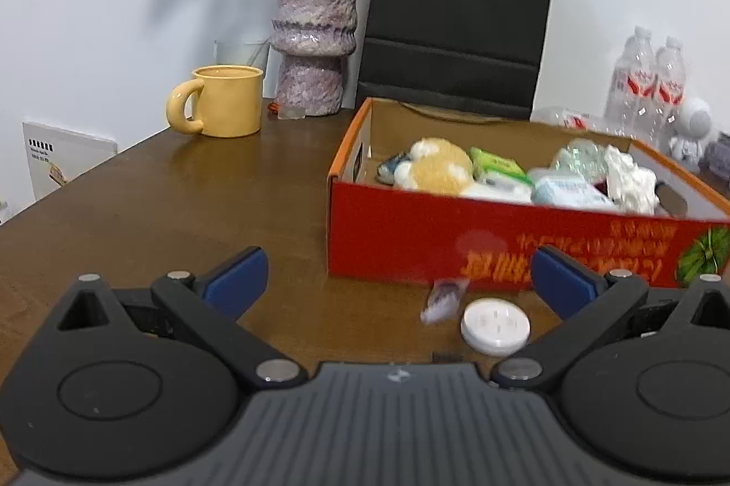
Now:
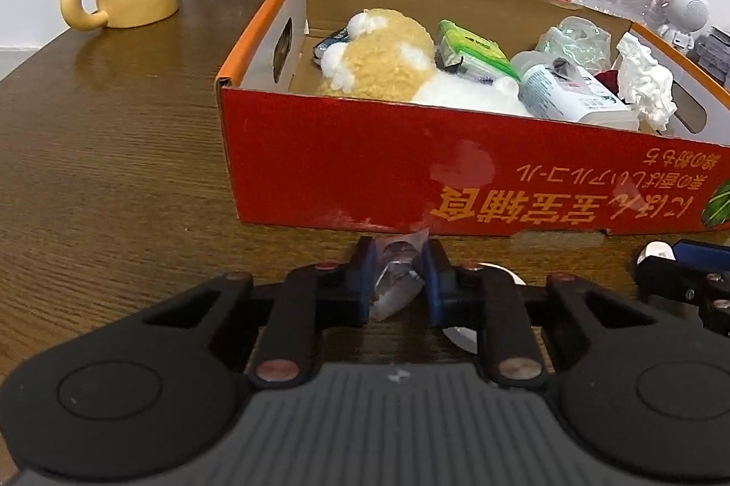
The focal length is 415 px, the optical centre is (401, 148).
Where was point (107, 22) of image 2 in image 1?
[202, 130]
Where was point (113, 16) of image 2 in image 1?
[208, 126]
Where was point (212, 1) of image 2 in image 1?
[286, 125]
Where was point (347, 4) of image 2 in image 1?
[401, 135]
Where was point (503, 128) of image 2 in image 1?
[505, 210]
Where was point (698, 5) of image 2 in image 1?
[702, 114]
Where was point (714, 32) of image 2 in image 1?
[721, 137]
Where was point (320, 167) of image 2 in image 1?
[390, 236]
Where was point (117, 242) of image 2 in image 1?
hidden
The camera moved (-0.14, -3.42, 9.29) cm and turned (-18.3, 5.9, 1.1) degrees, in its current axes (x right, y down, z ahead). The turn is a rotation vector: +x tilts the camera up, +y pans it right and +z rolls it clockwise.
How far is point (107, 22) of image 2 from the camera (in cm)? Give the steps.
In image 1: (202, 130)
Lens distortion: too large to triangulate
Estimated depth ~ 33.0 cm
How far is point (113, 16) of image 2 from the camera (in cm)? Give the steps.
In image 1: (208, 126)
Lens distortion: too large to triangulate
Estimated depth ~ 32.7 cm
